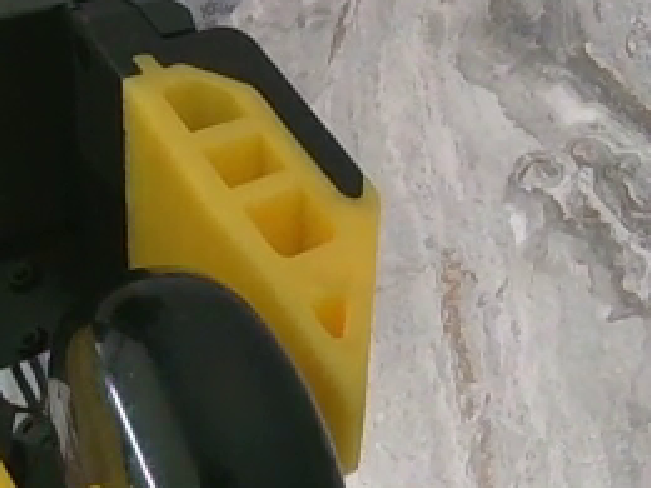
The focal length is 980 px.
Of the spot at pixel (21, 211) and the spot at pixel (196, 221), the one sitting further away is the spot at pixel (21, 211).
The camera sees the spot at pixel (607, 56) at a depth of 476 millimetres.
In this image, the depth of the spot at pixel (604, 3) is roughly 490 millimetres.
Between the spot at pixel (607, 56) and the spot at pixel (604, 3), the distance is 32 millimetres.
